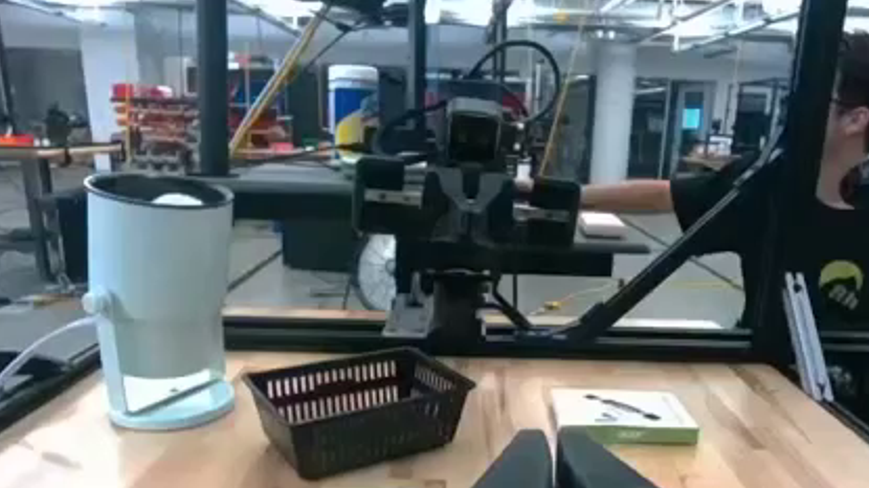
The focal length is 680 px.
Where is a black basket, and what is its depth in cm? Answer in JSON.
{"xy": [357, 426], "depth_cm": 44.1}
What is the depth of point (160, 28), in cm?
373.5
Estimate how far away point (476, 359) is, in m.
0.643
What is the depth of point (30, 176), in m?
3.605
